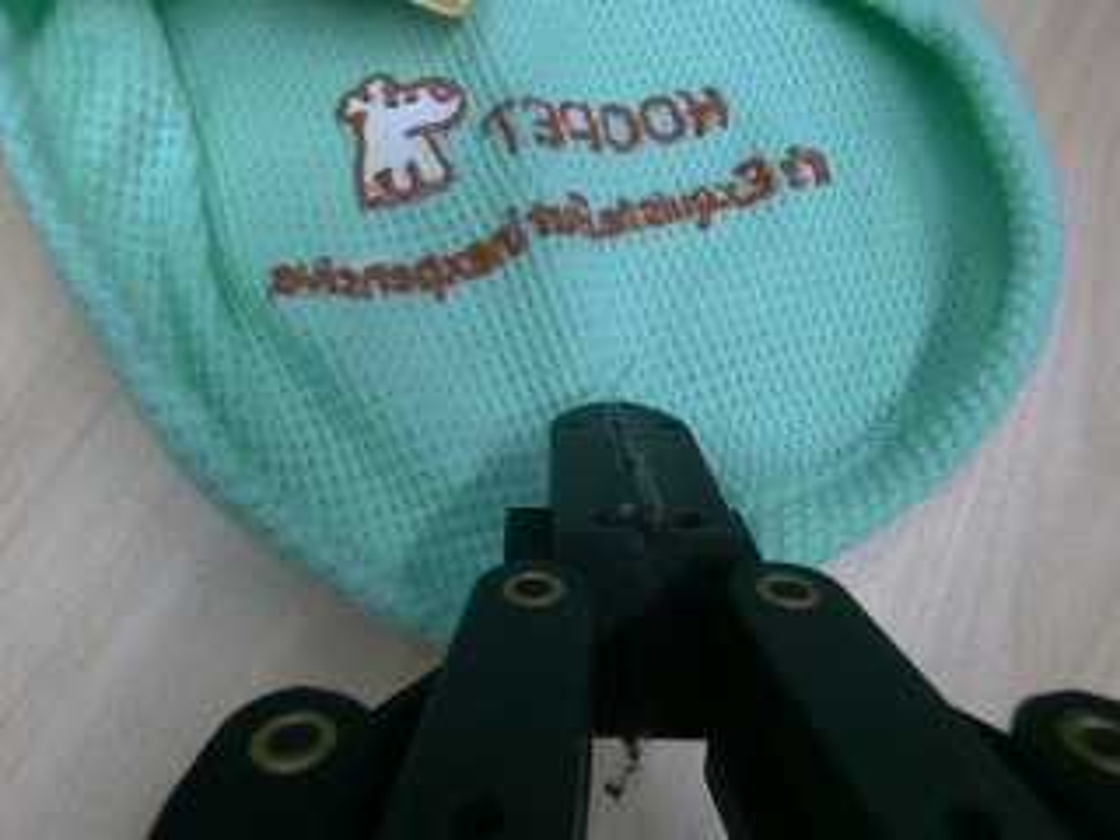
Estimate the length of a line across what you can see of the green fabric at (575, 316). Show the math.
Physical size ≈ 13.9 cm
Edge pixels: (89, 316), (1048, 316)
Size in the image = 1048 − 89 = 959 px
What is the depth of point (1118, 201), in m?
0.138
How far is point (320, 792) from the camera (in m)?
0.051
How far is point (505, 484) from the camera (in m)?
0.095
